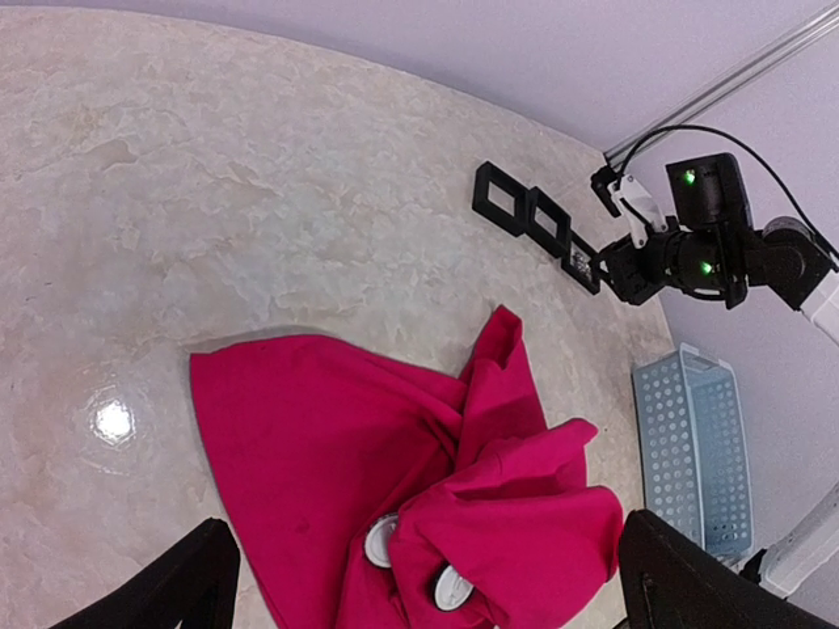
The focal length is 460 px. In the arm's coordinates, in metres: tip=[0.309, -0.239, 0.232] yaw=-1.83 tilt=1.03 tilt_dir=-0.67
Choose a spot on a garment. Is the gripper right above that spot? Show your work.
Garment: at (328, 435)
Spot straight below the gripper: (225, 521)
Error right in the picture: about 0.066 m
Error up in the picture: about 0.067 m
Picture right, in the arm's axes = (cos(yaw), sin(yaw)) = (cos(-1.83), sin(-1.83)) = (-0.256, -0.967)
Picture up, in the arm's axes = (-sin(yaw), cos(yaw)) = (0.967, -0.256)
Move = error right * picture right + error up * picture up = 0.066 * (-0.256, -0.967) + 0.067 * (0.967, -0.256) = (0.048, -0.081) m
Goal = tip + move = (0.309, -0.239) + (0.048, -0.081) = (0.357, -0.320) m
Length of the move = sqrt(0.048^2 + (-0.081)^2) = 0.094 m
Lined up (within 0.02 m)? 0.094 >= 0.02, so no
